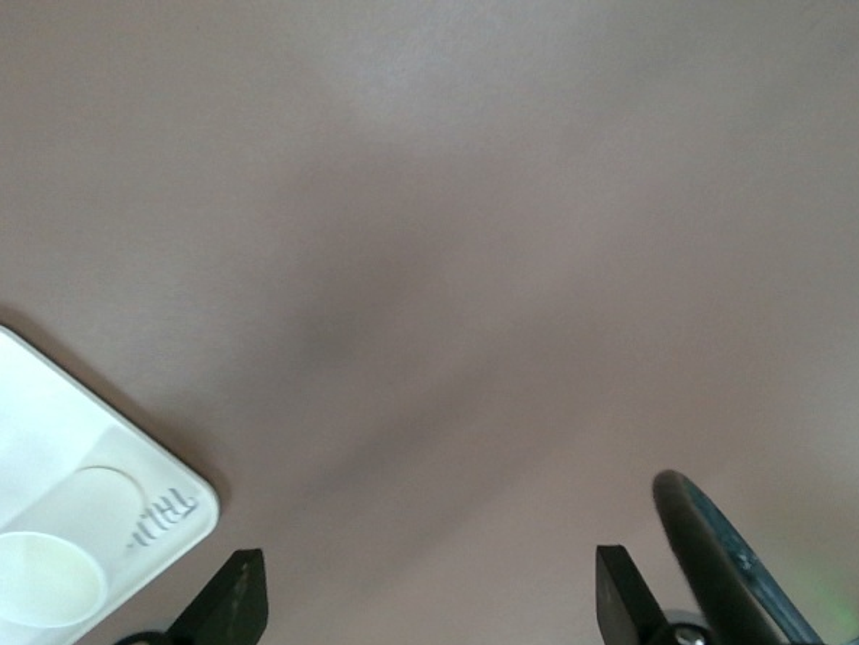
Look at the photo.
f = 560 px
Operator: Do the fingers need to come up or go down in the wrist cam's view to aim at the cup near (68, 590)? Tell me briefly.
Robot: The answer is down.
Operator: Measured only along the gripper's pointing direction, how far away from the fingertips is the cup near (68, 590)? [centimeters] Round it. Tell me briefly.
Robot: Estimated 20 cm.
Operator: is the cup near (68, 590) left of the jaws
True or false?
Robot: True
